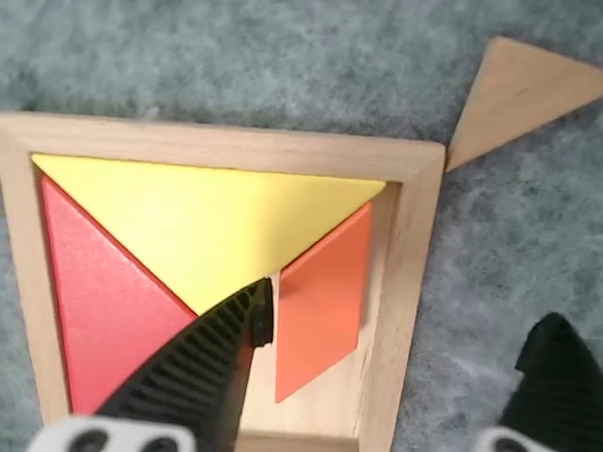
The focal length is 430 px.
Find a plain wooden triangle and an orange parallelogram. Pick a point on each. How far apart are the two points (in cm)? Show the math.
Plain wooden triangle: pixel (513, 93), depth ≈ 10.8 cm
Orange parallelogram: pixel (320, 312), depth ≈ 13.1 cm
Offset in the image plane ≈ 7.6 cm
Depth offset = 13.1 − 10.8 = 2.3 cm
Total distance = √(offset in the image plane² + depth offset²) = √(7.6² + 2.3²) = 7.9 cm
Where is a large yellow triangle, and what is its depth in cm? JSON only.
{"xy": [207, 220], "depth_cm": 12.2}
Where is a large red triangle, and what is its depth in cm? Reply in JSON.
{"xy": [104, 292], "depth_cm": 13.2}
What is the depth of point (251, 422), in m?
0.157
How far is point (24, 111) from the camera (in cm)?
12.4
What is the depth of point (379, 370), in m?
0.140
